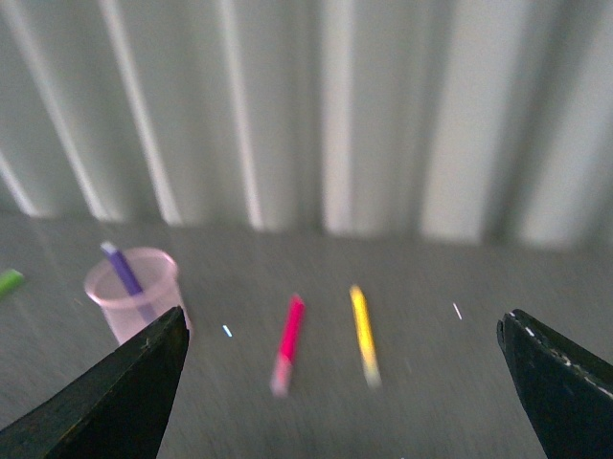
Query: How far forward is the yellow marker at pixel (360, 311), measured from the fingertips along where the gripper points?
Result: The approach-axis offset between the TCP and the yellow marker at pixel (360, 311) is 28.7cm.
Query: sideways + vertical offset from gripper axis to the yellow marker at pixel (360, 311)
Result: The sideways and vertical offset from the gripper's axis to the yellow marker at pixel (360, 311) is 5.8cm to the right and 25.1cm down.
